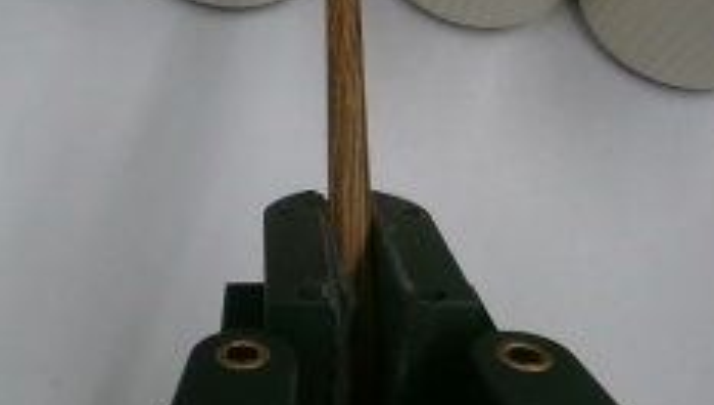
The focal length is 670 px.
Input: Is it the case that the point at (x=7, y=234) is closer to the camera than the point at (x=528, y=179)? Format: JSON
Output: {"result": true}
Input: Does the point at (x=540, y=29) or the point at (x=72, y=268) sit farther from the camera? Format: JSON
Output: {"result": "point at (x=540, y=29)"}
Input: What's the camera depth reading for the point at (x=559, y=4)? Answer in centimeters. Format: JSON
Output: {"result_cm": 29.6}
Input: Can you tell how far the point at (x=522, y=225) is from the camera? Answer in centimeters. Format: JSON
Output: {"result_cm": 25.0}
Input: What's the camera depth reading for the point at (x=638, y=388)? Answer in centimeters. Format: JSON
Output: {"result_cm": 23.4}
